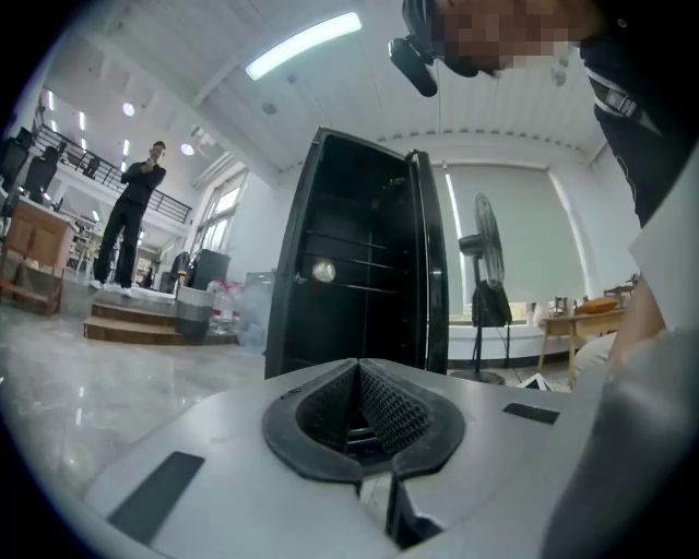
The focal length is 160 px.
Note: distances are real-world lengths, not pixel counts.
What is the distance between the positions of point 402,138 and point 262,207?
264.0 cm

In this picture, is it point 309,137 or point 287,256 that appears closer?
point 287,256

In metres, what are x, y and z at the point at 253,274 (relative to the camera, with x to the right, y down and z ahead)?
(-1.045, -0.033, 1.599)

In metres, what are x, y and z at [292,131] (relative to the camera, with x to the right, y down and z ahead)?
(-0.874, -2.128, 1.848)

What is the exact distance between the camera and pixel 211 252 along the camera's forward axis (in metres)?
1.99

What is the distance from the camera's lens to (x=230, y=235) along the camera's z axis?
3002 mm

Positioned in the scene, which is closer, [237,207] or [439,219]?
[439,219]

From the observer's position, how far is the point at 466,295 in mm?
1543

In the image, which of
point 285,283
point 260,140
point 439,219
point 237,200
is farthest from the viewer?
point 237,200

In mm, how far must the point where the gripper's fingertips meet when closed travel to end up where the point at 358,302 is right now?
557

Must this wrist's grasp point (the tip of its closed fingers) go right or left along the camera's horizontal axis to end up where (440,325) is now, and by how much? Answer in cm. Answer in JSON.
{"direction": "right", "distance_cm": 21.1}

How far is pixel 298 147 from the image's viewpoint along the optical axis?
215.6cm

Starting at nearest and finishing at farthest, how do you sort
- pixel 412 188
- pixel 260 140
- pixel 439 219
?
1. pixel 439 219
2. pixel 412 188
3. pixel 260 140

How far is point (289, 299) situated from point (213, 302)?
1658mm

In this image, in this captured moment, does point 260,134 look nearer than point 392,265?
No

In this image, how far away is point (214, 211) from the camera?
4.30m

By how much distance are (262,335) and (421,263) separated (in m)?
1.50

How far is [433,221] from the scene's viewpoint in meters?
0.43

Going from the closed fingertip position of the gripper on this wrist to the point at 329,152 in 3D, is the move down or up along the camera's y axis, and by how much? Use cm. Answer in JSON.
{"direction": "up", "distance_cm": 48.8}

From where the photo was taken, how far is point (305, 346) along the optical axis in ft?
1.87

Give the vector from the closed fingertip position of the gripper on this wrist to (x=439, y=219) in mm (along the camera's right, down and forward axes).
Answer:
(242, -219, 318)

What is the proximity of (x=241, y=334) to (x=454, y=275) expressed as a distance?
92.48 inches

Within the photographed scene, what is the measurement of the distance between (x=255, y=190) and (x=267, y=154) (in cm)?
105.3

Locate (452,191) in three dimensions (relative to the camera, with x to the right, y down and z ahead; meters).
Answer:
(1.297, -1.116, 1.799)

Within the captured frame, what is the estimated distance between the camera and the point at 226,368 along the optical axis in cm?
86.5

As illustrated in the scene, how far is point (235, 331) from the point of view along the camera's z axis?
1.59m

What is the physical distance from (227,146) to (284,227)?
1.60m
